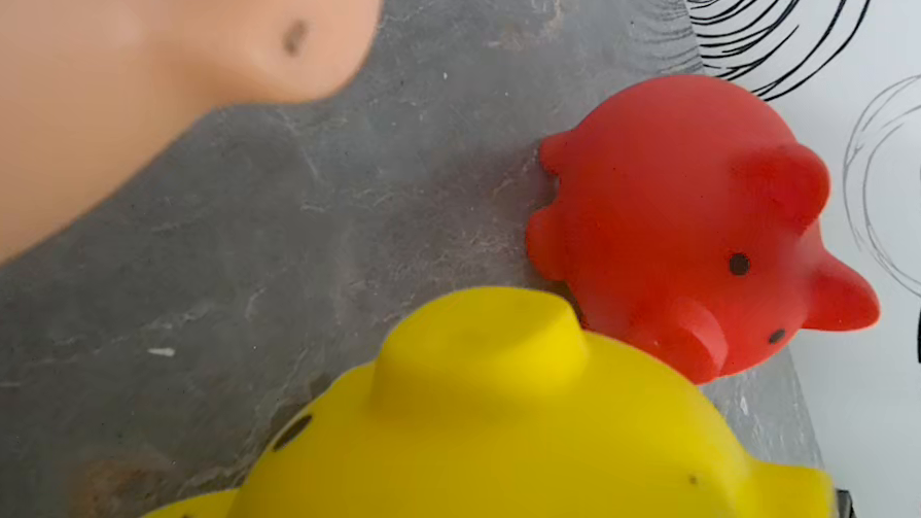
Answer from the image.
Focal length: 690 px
Say the red piggy bank is blown rightward. Does it drift toward the middle or the edge of the image? Answer: The edge
If this image were displayed mirrored, would the red piggy bank show up on the right or left half? Answer: Left
